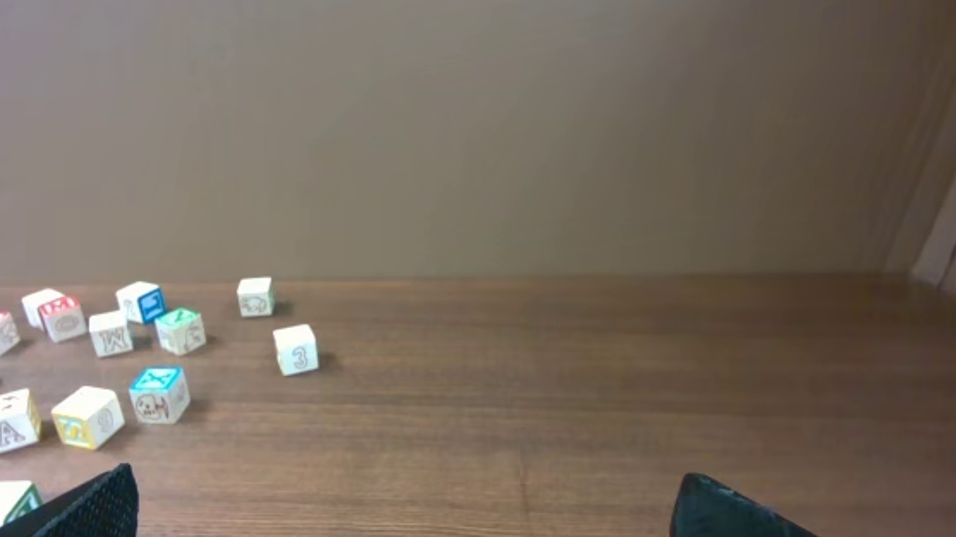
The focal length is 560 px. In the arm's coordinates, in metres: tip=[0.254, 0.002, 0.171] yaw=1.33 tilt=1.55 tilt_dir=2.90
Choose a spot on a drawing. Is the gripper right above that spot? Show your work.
Drawing: at (11, 436)
Where the gripper would land: below the image
Error right in the image ~ -0.276 m
Error up in the image ~ 0.226 m
Image right, in the arm's axes = (cos(yaw), sin(yaw)) = (cos(1.33), sin(1.33)) = (0.238, 0.971)
Image up, in the arm's axes = (-sin(yaw), cos(yaw)) = (-0.971, 0.238)
Move = error right * image right + error up * image up = -0.276 * (0.238, 0.971) + 0.226 * (-0.971, 0.238) = (-0.285, -0.214) m
Goal = tip + move = (0.254, 0.002) + (-0.285, -0.214) = (-0.031, -0.212) m
Distance to move = sqrt((-0.285)**2 + (-0.214)**2) = 0.356 m
Lined up (within 0.02 m)? 0.356 >= 0.02, so no
